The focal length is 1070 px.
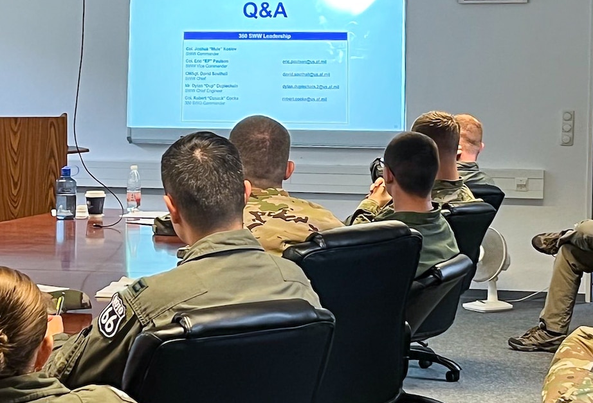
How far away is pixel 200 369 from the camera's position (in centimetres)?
182

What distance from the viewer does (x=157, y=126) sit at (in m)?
7.44

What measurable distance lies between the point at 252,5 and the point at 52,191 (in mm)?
2356

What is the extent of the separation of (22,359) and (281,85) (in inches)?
234

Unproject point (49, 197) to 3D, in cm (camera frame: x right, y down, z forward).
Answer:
(-131, -2, 559)

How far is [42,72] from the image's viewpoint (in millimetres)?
7535

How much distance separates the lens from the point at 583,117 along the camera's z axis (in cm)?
716

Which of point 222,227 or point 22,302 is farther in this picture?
point 222,227

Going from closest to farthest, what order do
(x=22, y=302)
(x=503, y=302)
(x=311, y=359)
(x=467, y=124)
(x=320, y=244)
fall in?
(x=22, y=302)
(x=311, y=359)
(x=320, y=244)
(x=467, y=124)
(x=503, y=302)

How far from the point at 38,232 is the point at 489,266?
3.08 m

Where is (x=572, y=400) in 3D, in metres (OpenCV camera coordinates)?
(0.70, 0.50, 2.77)

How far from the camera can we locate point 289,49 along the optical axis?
24.0 ft

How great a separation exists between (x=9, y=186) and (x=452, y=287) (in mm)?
2553

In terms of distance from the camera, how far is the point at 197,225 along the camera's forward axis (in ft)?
7.47

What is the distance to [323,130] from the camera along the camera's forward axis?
7.32 m

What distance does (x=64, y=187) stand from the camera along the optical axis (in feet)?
16.1

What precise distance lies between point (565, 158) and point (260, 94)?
6.85 ft

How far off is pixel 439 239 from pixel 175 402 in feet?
7.23

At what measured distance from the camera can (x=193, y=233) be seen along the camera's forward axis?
90.0 inches

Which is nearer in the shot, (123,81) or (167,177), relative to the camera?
(167,177)

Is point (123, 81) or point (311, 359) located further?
point (123, 81)

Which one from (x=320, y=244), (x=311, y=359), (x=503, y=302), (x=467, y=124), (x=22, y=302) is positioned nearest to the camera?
(x=22, y=302)

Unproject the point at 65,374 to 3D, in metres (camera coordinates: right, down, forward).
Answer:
(-0.43, 0.32, 1.98)
